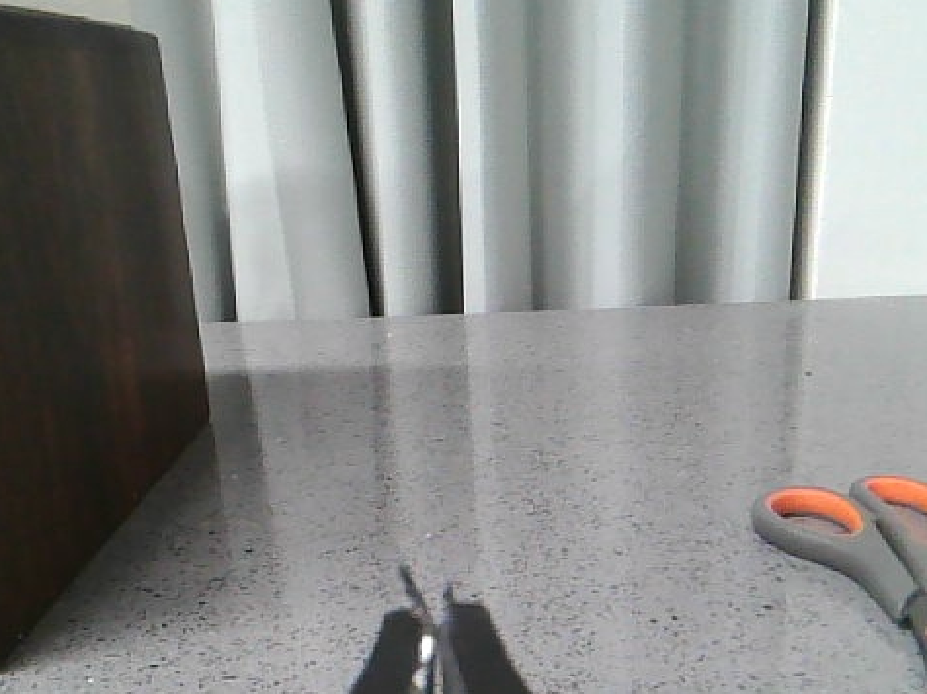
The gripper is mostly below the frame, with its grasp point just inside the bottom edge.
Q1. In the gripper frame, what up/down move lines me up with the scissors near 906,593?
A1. 93 millimetres down

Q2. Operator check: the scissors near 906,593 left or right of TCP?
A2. right

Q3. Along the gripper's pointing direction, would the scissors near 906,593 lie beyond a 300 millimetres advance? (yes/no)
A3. no

